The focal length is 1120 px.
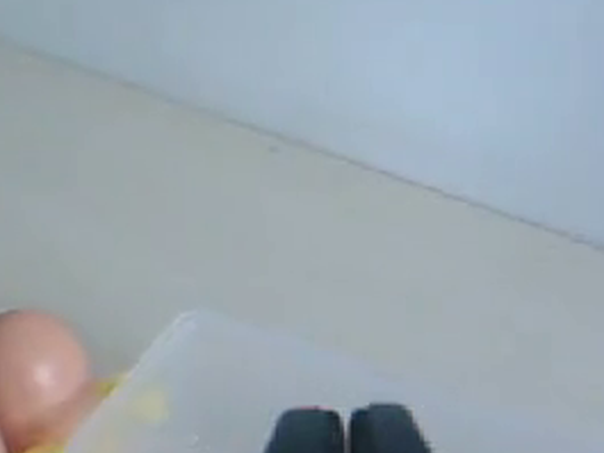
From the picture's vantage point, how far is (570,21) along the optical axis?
0.475 m

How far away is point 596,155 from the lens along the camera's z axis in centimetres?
50.8

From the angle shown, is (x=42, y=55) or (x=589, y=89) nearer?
(x=589, y=89)

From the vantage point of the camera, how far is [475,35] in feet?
1.661

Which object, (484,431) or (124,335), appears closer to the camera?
(484,431)

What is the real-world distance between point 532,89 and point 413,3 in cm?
6.8

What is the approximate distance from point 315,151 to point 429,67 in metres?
0.103

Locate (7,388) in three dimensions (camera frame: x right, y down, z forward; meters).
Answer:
(-0.098, 0.054, 0.380)

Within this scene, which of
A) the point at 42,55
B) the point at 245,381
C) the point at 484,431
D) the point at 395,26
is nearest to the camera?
the point at 484,431

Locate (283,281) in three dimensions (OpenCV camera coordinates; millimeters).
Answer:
(-8, 25, 523)

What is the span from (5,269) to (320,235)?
14.9 cm

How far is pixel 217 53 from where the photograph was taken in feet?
2.004

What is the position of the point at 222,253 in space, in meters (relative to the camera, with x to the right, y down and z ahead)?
(-0.038, 0.013, 0.538)

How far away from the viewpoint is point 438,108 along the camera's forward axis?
0.541m

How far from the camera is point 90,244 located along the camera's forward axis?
0.540m

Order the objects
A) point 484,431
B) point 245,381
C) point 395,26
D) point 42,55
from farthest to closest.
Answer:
point 42,55, point 395,26, point 245,381, point 484,431

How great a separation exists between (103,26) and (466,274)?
0.262 meters

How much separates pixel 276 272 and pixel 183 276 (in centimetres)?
4.4

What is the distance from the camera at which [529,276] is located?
1.753 ft

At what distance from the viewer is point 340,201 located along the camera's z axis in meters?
0.575

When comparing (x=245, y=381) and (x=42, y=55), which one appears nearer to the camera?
(x=245, y=381)

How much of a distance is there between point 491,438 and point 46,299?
0.222 metres

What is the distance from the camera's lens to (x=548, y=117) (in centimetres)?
50.9
